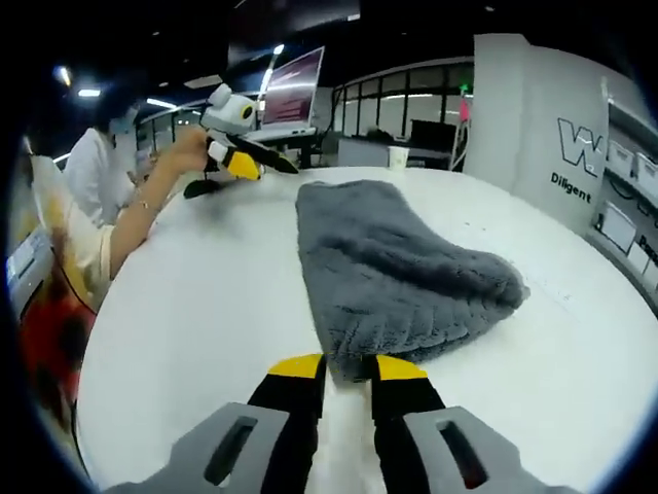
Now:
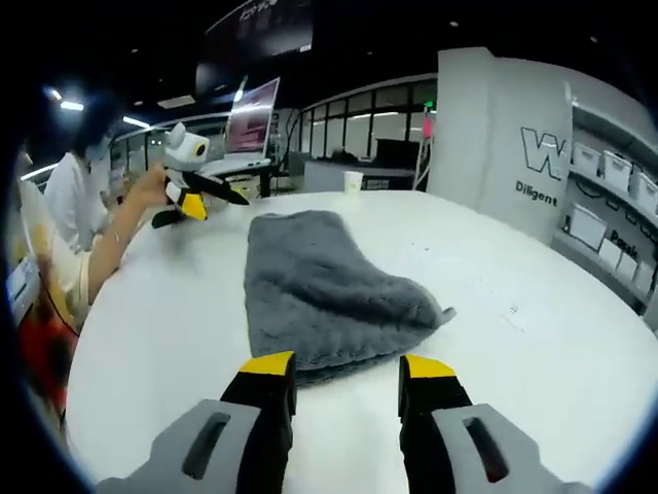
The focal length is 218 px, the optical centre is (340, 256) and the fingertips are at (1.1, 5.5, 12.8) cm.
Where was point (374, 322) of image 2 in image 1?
[460, 298]
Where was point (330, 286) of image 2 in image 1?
[412, 256]
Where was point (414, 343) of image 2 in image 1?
[495, 322]
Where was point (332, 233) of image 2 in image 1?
[391, 203]
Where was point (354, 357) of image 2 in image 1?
[447, 336]
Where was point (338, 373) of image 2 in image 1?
[427, 355]
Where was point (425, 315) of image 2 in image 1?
[512, 293]
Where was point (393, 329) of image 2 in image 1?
[480, 306]
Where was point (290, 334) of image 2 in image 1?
[373, 310]
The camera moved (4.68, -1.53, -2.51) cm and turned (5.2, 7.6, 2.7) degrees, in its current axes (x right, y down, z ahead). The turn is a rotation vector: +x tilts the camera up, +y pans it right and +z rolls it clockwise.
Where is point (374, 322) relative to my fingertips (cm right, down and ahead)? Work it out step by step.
In image 1: (460, 298)
Lens distortion: too large to triangulate
Depth ≈ 18.2 cm
Right of the camera ≈ 3.0 cm
Down from the camera ≈ 5.8 cm
From the fingertips = (right, down, depth) − fingertips = (3.0, 5.8, 18.2) − (1.1, 5.5, 12.8) = (1.9, 0.3, 5.4) cm
Is that point where the fingertips would close? no
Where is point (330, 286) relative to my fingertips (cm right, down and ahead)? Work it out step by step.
In image 1: (412, 256)
Lens distortion: small
Without the rotation = (412, 256) rotated by (-5.2, -7.6, -2.7) degrees = (382, 273)
Disparity in x = 382 − 330 = 52 px
Pixels from centre = 382 − 340 = 42 px
Depth = (focal length × move right − pixels from centre × move ahead) / disparity = (218 × 4.68 − 42 × (-2.51)) / 52 = (1020.24 − (-105.42)) / 52 = 1125.66 / 52 = 21.6 cm
Right of the camera = (x − centre x) × depth / focal length = (330 − 340) × 21.6 / 218 = -1.0 cm
Down from the camera = (y − centre y) × depth / focal length = (286 − 256) × 21.6 / 218 = 3.0 cm
From the fingertips = (right, down, depth) − fingertips = (-1.0, 3.0, 21.6) − (1.1, 5.5, 12.8) = (-2.1, -2.5, 8.8) cm
Is that point where the fingertips would close? no
